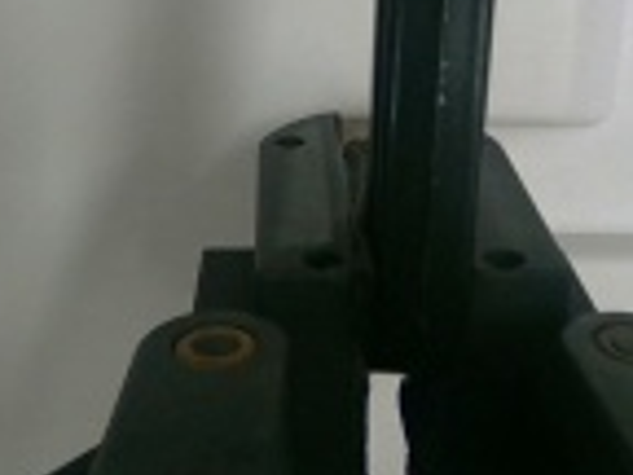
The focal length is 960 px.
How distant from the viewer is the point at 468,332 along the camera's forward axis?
8.1cm

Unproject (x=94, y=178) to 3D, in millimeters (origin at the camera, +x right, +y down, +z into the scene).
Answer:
(-39, -10, 165)

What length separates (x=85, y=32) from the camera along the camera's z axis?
0.516 feet

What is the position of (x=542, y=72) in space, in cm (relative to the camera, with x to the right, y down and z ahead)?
(3.9, -2.9, 16.5)

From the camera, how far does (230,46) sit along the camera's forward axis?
158 millimetres

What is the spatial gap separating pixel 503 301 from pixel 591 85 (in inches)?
3.78

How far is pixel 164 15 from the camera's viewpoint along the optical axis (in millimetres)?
157

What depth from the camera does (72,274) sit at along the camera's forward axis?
0.558 feet

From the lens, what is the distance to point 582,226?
17.4cm

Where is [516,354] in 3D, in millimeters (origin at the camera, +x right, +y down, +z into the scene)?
(17, 10, 82)

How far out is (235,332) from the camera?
7.7 centimetres

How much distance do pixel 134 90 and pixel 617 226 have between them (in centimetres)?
9.0

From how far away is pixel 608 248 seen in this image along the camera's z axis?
17.4cm

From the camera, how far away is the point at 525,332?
0.082 m
